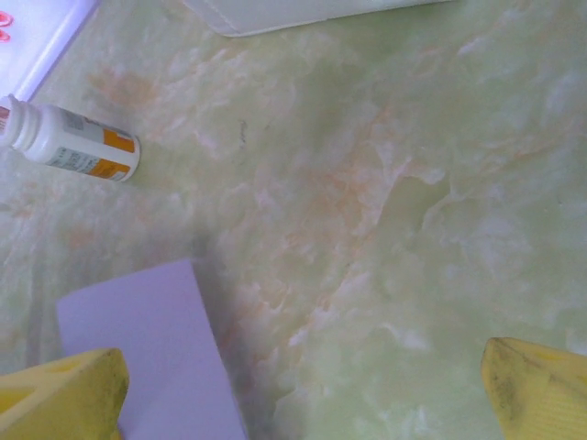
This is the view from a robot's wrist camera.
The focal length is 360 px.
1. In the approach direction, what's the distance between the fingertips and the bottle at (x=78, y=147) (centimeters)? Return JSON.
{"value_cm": 22.8}
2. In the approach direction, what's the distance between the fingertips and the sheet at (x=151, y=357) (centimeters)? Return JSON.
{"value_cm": 9.1}
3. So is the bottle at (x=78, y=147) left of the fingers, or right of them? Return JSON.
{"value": "left"}
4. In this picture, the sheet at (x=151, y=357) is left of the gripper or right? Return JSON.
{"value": "left"}
